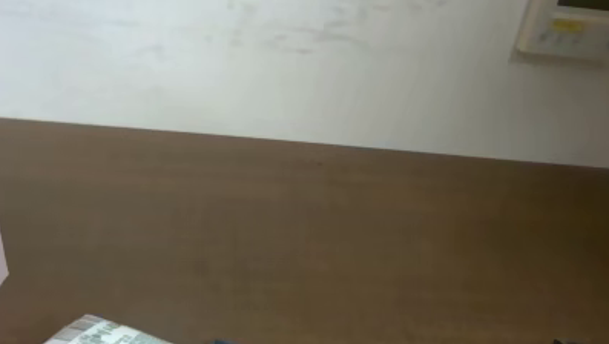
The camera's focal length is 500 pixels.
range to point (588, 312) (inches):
16.2
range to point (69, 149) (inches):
20.9
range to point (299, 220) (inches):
18.5
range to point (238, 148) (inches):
23.4
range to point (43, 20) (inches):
21.2
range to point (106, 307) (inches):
13.0
